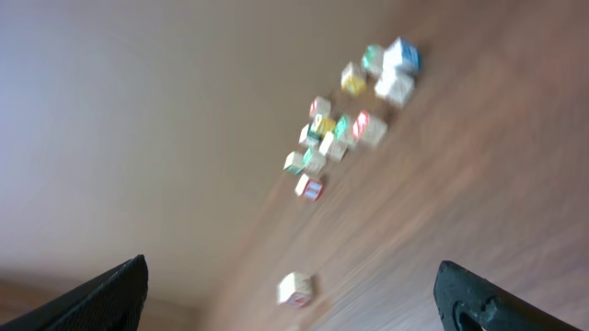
how much sideways and how much vertical for the gripper to target the stray cube at x=295, y=291
Measure in m. Just the number. Positive means left and up.
-0.004, -0.231
For alignment with the plain whitish cube at x=332, y=147, would you move the gripper left or right?
right
How far forward of the tool tip is the plain whitish cube at x=332, y=147, along the tool axis, in m? Just the number.
0.349
